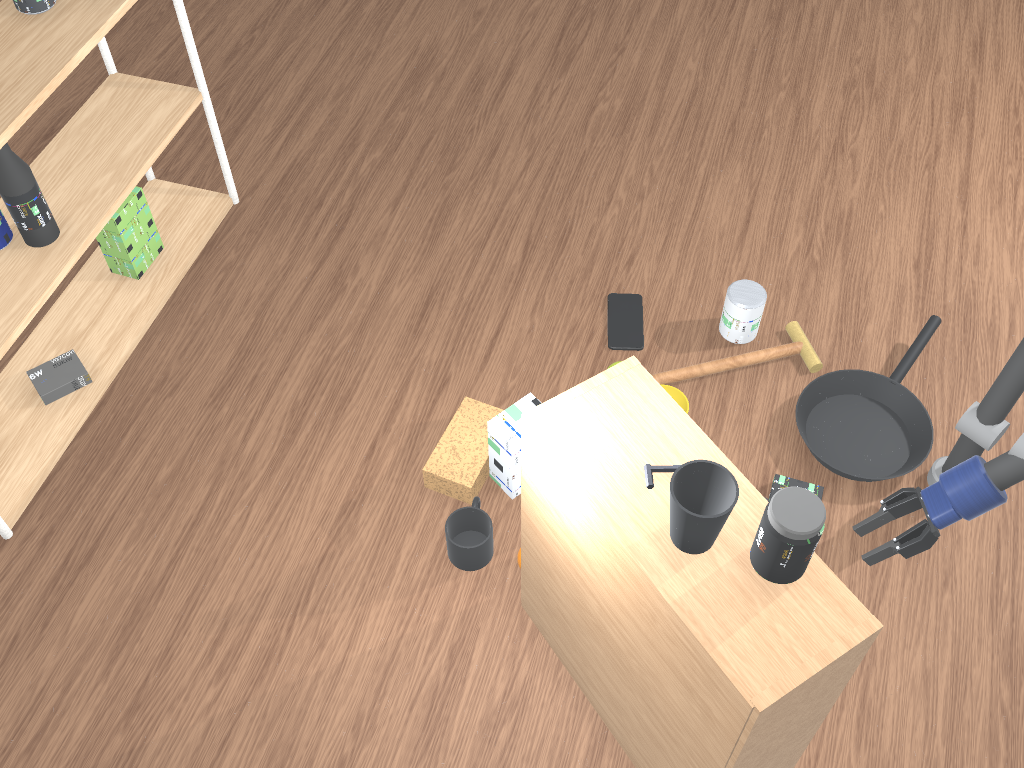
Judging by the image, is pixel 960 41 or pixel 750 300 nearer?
pixel 750 300

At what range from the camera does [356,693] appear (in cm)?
161.4

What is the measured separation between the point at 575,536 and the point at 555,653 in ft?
1.338

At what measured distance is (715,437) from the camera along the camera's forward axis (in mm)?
1902

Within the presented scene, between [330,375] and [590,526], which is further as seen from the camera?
[330,375]

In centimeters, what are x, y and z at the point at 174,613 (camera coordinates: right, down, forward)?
(-54.4, 37.0, 169.8)

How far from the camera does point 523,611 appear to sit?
169.6cm

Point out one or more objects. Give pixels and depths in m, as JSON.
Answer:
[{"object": "mug", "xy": [469, 534], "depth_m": 1.778}, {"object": "phone", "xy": [625, 322], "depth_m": 2.060}]

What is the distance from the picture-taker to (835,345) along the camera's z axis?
6.665ft

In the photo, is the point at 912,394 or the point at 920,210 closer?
the point at 912,394

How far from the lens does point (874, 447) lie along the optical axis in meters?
1.881

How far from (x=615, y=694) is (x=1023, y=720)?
0.639m

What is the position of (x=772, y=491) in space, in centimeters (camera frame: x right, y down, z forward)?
(44.5, 18.4, 179.9)

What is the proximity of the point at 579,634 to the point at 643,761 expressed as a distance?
0.203 meters

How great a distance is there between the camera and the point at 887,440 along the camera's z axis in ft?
6.201

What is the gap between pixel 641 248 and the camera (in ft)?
7.202

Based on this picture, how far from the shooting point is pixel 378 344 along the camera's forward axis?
2.040 meters

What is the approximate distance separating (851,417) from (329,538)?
0.960 meters
